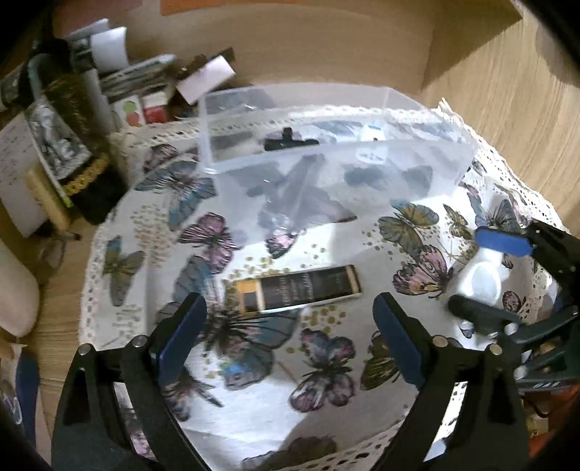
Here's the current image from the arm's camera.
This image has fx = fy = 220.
- Camera distance of the spot at x=430, y=111? Roughly is fine.
- 8 inches
- Depth check: is the spot at x=202, y=100 in front of the spot at x=428, y=275 from the camera's point of view?
- No
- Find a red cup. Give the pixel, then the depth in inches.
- The camera can't see the red cup from here.
- distance the spot at x=337, y=71 and the butterfly-print cloth at x=253, y=362
Roughly is fine.
- 17 inches
